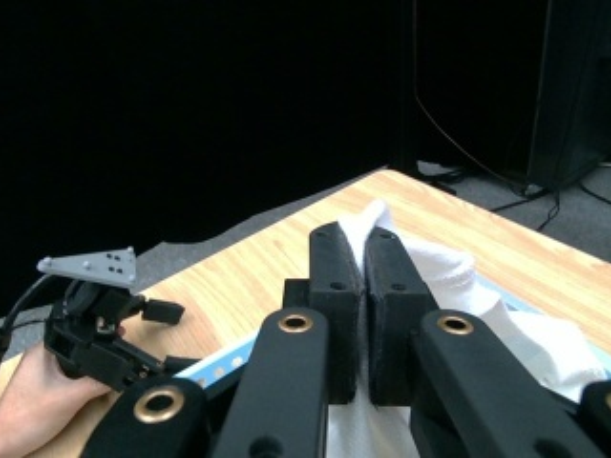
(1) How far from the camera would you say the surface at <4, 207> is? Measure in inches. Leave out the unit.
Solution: 42.4
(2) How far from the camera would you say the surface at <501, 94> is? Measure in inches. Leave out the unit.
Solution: 51.7
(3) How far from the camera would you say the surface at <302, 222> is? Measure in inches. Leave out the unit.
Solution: 22.7
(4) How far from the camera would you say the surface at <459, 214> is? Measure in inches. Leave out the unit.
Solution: 21.0
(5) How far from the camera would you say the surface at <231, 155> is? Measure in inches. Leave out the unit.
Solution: 51.2
